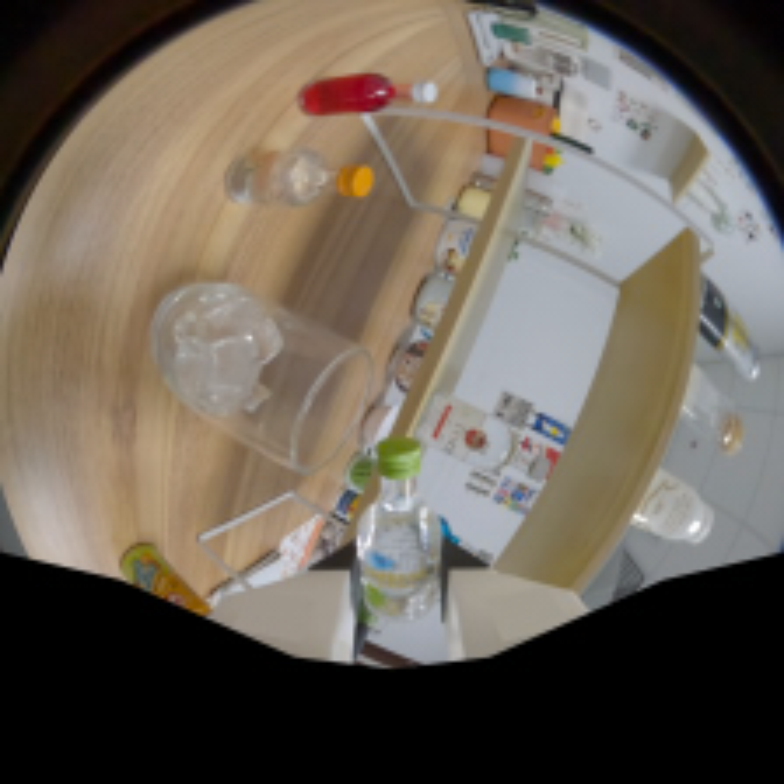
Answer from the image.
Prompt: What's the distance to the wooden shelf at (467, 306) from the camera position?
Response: ~183 mm.

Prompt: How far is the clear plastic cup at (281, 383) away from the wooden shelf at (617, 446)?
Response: ~247 mm.

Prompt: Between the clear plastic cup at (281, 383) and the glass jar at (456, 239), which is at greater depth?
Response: The glass jar.

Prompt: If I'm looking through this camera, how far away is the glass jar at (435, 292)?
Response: ~568 mm.

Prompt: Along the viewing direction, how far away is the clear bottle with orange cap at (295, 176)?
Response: ~124 mm.

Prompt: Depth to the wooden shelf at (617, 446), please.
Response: ~198 mm.

